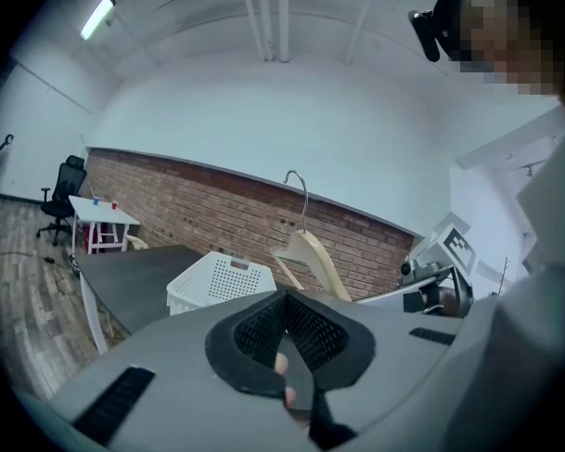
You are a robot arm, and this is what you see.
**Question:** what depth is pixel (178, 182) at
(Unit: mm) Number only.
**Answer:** 1069

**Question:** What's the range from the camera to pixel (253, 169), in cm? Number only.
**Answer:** 90.5

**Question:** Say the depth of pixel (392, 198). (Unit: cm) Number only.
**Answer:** 85.8

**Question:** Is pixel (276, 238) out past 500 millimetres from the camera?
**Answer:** yes

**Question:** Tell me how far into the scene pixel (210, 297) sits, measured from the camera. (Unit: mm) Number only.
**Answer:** 538

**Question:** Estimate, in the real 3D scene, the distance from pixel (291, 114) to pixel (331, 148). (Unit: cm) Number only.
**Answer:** 41.7

